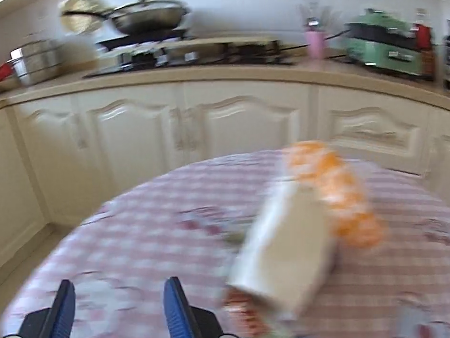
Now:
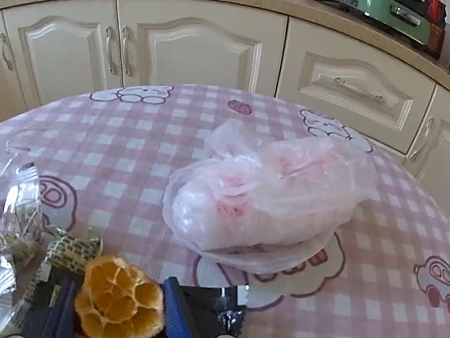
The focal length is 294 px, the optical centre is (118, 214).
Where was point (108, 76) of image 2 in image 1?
[174, 151]
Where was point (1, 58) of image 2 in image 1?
[74, 137]
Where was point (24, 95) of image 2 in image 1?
[98, 172]
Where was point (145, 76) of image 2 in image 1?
[206, 149]
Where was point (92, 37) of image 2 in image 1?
[160, 117]
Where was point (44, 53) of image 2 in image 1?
[115, 132]
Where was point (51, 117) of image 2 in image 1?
[186, 175]
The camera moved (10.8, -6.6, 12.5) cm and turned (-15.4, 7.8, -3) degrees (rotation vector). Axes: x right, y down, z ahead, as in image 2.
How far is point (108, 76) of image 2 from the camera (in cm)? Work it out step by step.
Same point in image 1: (174, 151)
Lens distortion: too large to triangulate
Depth by eye ≈ 77.2 cm
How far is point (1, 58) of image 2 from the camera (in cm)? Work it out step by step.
Same point in image 1: (74, 137)
Lens distortion: too large to triangulate
Depth by eye ≈ 87.6 cm
